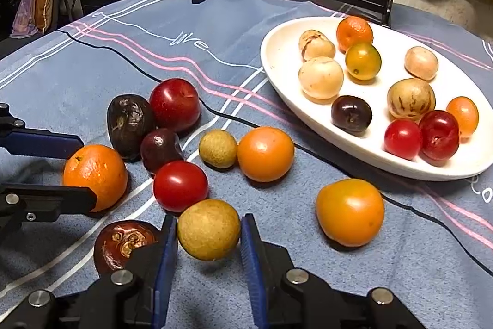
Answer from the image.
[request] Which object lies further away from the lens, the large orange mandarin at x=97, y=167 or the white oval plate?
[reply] The white oval plate is further away.
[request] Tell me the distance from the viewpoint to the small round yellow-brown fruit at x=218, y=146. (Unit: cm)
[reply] Looks like 18.4 cm.
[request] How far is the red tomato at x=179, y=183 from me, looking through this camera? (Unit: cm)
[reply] It's about 15.9 cm away.
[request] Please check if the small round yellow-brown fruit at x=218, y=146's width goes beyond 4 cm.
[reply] no
